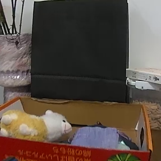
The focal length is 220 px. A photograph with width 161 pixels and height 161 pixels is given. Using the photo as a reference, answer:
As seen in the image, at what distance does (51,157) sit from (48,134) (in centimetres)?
6.6

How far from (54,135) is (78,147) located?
0.324 feet

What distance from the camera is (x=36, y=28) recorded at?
54.8cm

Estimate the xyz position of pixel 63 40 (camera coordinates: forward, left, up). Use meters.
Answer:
(0.532, 0.044, 0.101)

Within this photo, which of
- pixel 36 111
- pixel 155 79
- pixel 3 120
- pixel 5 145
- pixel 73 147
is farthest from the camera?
pixel 36 111

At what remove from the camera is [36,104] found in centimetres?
55.5

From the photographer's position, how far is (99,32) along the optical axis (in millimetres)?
498

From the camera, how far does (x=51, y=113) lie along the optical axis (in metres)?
0.42

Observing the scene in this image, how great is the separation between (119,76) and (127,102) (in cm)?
6.8

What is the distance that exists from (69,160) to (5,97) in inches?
14.74

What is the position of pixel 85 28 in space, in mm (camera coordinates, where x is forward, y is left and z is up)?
(509, -11, 126)

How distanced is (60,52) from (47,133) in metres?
0.23

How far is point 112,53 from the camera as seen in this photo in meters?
0.49

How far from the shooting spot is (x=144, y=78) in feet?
1.61

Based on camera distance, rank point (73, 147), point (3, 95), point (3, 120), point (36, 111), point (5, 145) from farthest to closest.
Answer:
1. point (3, 95)
2. point (36, 111)
3. point (3, 120)
4. point (5, 145)
5. point (73, 147)

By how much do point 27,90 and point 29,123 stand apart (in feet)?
0.84

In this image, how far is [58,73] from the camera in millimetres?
550

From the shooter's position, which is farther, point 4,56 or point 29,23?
point 29,23

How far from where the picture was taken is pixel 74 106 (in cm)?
53.2

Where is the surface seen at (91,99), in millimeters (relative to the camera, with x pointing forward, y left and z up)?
(531, -27, -47)

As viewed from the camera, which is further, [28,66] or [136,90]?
[28,66]

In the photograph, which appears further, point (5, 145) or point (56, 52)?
point (56, 52)
